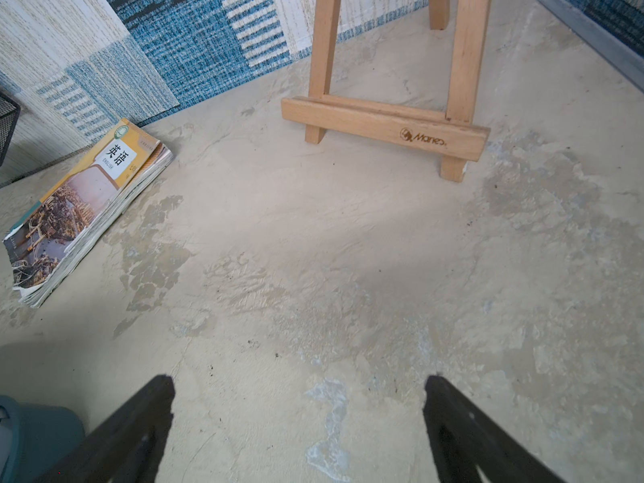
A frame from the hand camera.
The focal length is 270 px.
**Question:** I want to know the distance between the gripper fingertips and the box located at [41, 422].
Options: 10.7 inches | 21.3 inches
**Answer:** 10.7 inches

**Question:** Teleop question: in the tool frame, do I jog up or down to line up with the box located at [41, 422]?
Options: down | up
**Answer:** down

